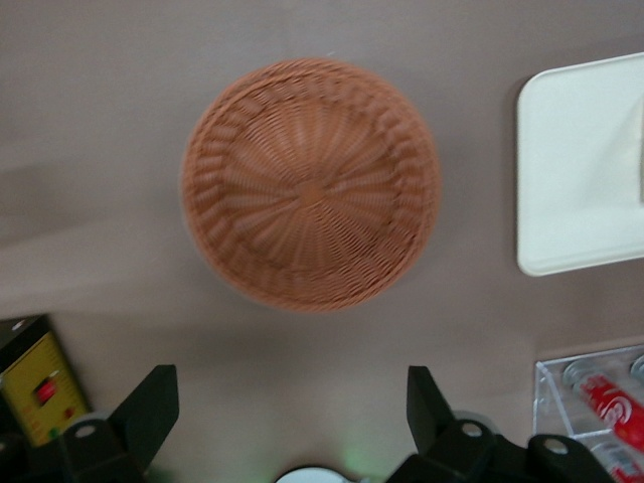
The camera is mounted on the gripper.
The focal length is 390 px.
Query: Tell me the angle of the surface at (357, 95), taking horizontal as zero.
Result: 65 degrees
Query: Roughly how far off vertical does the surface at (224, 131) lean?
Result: 32 degrees
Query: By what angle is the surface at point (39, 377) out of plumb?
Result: 2 degrees
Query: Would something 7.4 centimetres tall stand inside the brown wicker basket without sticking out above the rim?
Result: nope
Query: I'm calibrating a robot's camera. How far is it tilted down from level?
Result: 70 degrees
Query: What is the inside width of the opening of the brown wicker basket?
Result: 27.3 centimetres
